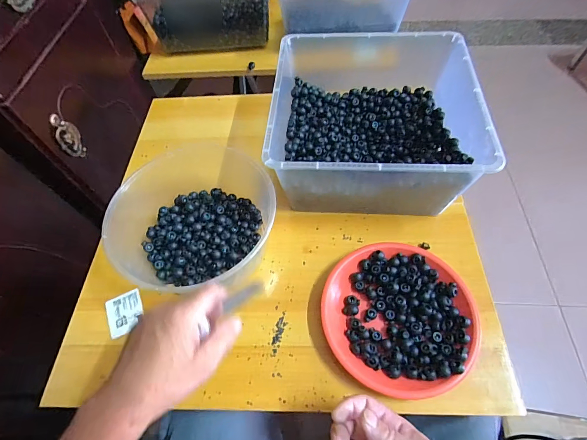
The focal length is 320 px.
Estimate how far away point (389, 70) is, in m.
0.461
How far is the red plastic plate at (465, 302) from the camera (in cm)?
42.9
